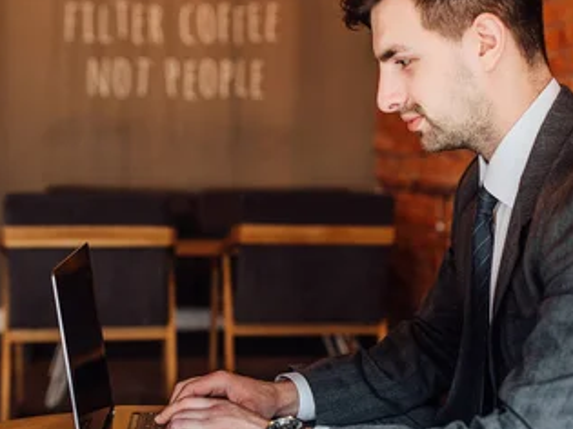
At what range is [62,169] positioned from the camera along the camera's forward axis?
6.74 metres

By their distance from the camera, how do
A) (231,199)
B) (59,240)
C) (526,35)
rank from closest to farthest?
1. (526,35)
2. (59,240)
3. (231,199)

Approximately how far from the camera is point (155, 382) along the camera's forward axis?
524 centimetres

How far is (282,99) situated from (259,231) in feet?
7.64

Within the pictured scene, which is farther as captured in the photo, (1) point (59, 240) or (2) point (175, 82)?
(2) point (175, 82)

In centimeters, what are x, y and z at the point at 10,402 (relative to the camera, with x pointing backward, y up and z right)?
(-459, -73, -107)

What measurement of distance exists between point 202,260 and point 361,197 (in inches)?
76.9

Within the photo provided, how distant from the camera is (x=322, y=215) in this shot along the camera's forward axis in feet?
15.2

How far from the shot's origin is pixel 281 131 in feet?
22.5

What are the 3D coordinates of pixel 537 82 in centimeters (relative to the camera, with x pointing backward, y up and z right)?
(-178, 19, 37)

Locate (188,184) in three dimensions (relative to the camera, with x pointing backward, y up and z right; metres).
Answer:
(-6.85, 0.17, -0.56)

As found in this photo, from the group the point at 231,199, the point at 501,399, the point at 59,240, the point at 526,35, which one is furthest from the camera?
the point at 231,199

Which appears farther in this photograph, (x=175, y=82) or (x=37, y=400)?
(x=175, y=82)

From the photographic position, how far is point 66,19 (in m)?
6.66

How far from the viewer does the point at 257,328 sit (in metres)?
4.65

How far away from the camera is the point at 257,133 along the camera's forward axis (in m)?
6.85

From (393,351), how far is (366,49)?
5.00 metres

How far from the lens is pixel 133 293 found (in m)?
4.60

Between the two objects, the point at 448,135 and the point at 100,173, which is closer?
the point at 448,135

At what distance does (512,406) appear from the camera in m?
1.42

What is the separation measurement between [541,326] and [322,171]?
17.8 feet

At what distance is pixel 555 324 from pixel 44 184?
557 centimetres

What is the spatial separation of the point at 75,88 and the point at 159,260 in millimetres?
2376
